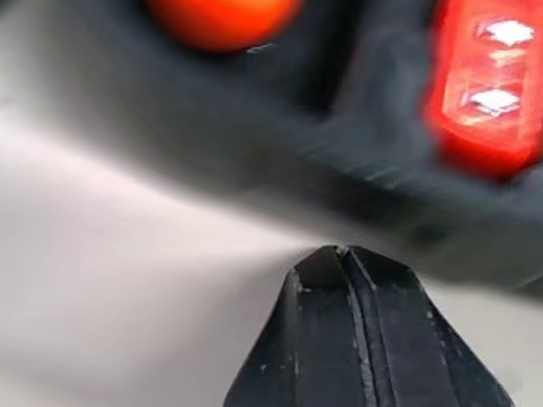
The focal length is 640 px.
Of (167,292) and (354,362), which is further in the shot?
(167,292)

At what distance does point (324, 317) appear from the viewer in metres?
0.07

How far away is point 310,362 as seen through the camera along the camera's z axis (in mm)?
66

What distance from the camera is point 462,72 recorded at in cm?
8.8

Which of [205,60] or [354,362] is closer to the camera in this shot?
[354,362]

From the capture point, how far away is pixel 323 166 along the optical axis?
85 millimetres

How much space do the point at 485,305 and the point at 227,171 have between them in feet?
0.15

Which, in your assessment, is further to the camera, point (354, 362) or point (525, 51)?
point (525, 51)

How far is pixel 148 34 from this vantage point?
8.6 cm

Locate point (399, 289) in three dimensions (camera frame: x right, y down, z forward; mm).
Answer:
(16, 11, 81)

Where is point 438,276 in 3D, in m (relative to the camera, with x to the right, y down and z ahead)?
(0.028, 0.012, 0.104)

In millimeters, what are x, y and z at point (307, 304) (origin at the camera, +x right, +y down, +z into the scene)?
(4, 12, 76)

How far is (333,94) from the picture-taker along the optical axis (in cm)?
9.7

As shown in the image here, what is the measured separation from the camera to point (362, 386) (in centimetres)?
6.4

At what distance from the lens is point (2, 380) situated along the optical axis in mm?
86

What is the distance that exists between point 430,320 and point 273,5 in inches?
1.89

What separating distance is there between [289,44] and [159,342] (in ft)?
0.16

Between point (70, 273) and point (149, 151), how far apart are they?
0.02m

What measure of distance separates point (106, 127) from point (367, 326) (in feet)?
0.17

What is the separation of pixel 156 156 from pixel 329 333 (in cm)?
4.3

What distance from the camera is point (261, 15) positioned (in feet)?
0.29
